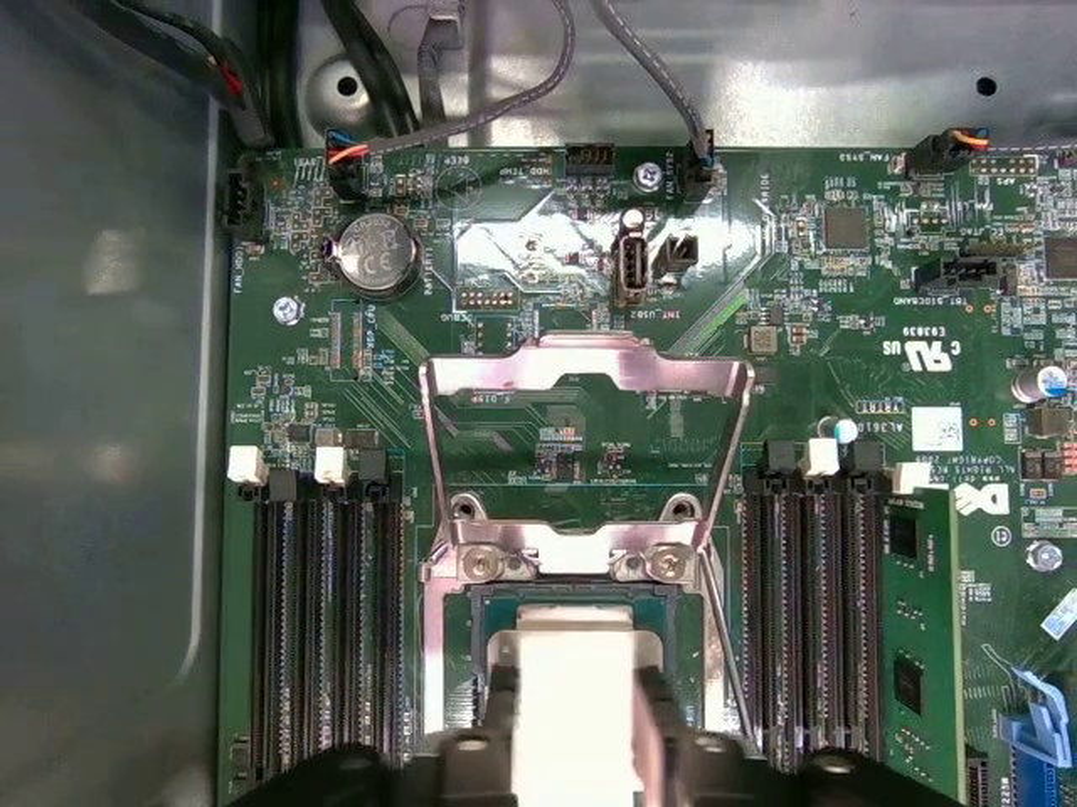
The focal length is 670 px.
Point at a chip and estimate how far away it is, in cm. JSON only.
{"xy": [843, 222], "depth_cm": 17.4}
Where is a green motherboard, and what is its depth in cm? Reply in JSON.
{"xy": [896, 306], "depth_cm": 17.3}
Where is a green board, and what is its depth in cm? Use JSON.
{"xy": [813, 236], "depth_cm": 17.5}
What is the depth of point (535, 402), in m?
0.172
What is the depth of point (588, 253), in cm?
17.5
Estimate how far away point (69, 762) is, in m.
0.122
